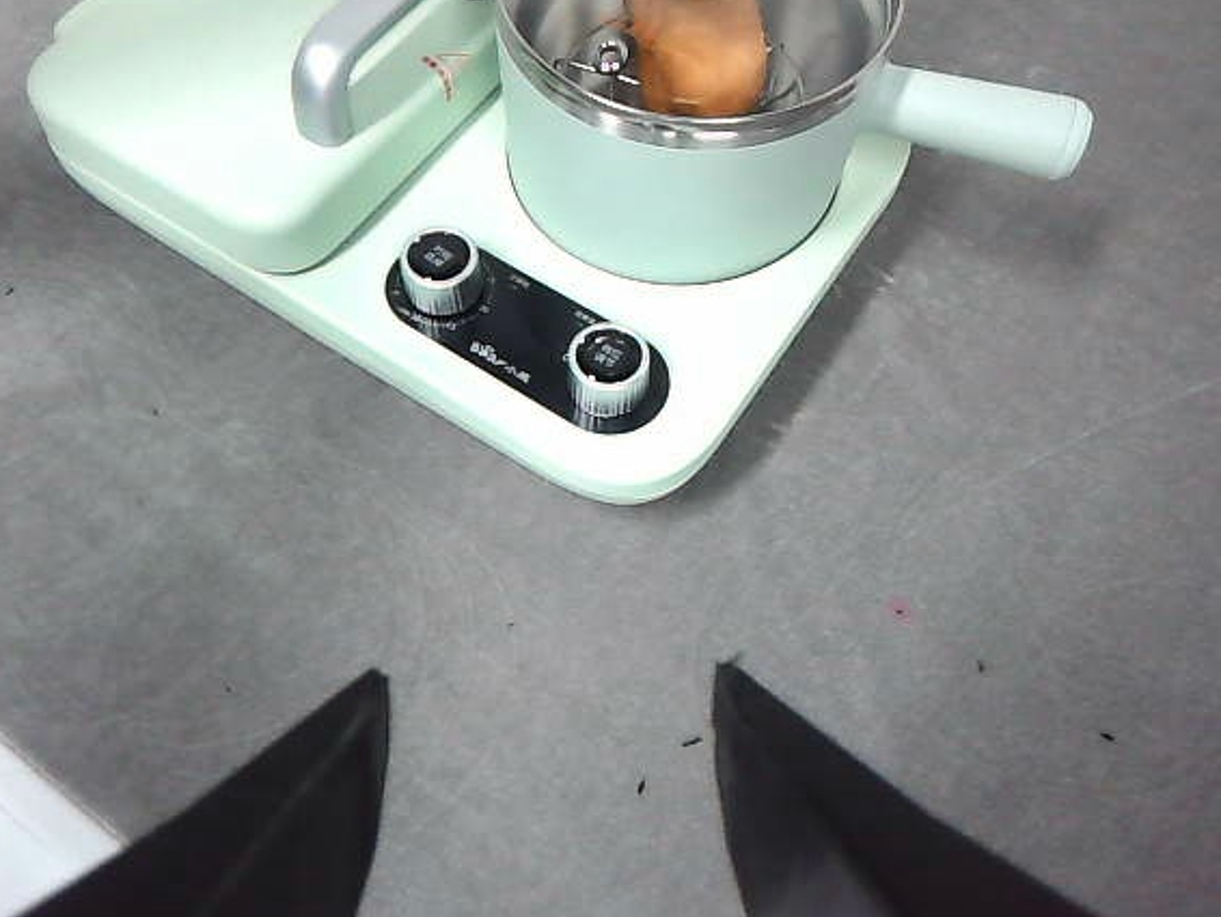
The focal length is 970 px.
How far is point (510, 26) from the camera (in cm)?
36.3
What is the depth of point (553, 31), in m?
0.416
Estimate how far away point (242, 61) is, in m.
0.437
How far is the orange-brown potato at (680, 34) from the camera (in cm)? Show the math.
Actual span ≈ 5.1 cm
Endpoints: (633, 34), (764, 34)
Span in pixels = 764 - 633 = 131 px
Depth = focal length × actual span / span in pixels = 970 × 5.1 / 131 = 37.8 cm
